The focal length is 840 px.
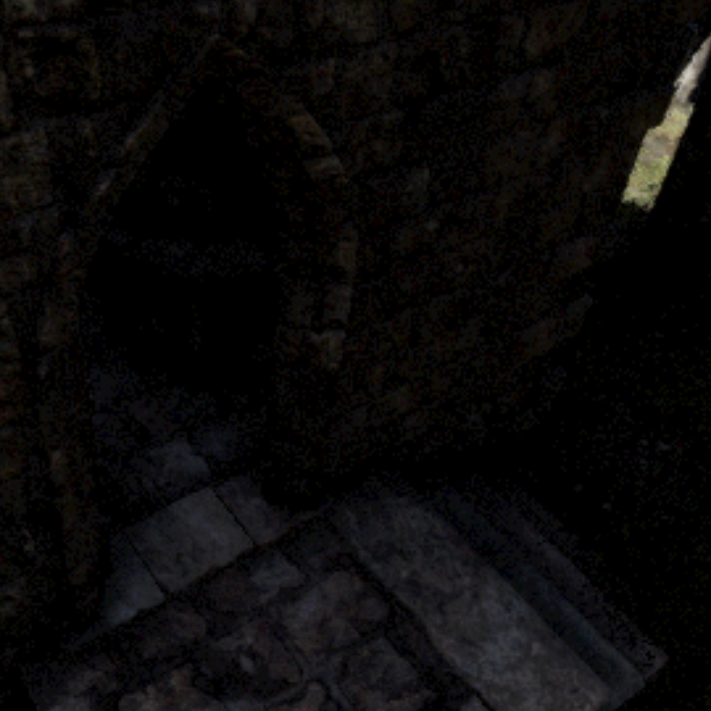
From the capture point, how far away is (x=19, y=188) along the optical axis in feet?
11.5

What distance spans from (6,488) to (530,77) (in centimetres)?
404

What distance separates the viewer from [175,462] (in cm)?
723

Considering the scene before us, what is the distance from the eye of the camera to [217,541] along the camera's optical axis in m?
6.58

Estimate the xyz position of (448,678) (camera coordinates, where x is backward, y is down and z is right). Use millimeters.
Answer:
(-6179, 2265, 605)

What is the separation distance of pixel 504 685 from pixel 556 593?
1.21 m

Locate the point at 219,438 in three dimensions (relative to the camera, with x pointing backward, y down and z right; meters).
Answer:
(-7.50, 0.74, -1.26)

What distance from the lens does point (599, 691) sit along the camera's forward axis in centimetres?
627

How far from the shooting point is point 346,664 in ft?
20.1

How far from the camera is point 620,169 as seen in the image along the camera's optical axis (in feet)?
22.7

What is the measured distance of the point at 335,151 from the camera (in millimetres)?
4686

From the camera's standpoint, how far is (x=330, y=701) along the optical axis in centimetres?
590

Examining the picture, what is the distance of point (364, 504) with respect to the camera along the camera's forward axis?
7122mm

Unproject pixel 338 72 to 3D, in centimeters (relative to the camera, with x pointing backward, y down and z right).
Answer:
(-435, -147, -11)
